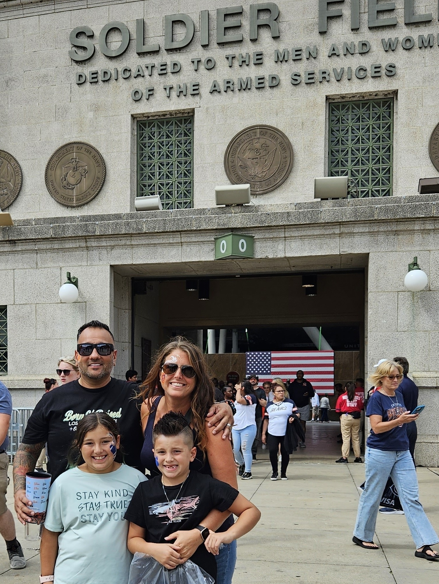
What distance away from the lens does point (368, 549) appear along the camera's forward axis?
23.3 ft

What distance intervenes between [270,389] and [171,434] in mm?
12437

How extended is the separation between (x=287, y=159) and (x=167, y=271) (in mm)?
3832

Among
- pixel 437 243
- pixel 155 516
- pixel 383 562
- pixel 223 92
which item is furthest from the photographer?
pixel 223 92

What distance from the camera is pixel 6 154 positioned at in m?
18.6

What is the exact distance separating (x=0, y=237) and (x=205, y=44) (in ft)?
22.2

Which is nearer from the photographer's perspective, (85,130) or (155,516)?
(155,516)

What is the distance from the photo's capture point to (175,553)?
2801mm

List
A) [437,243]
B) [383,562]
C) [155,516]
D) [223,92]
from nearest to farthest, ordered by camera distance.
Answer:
1. [155,516]
2. [383,562]
3. [437,243]
4. [223,92]

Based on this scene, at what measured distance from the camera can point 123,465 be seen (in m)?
3.22

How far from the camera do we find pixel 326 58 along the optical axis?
1761cm

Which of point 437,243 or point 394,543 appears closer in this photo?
point 394,543

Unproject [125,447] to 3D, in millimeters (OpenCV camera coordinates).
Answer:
(-460, 765, 3490)

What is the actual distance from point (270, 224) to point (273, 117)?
12.1 feet

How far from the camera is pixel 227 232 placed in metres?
15.0

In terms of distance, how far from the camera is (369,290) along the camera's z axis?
14.6 metres

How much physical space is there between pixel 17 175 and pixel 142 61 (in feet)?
13.5

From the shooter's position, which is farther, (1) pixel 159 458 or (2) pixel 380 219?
(2) pixel 380 219

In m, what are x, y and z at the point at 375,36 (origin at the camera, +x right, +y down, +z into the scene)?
(3.39, -5.59, 17.52)

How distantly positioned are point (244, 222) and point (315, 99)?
426cm

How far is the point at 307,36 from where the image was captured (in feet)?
58.2

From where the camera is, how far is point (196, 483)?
2.98 meters

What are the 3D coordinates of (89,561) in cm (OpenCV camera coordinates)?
(-54, 114, 293)
